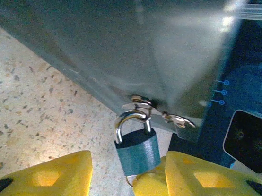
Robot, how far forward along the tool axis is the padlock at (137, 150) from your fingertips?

0.9 cm

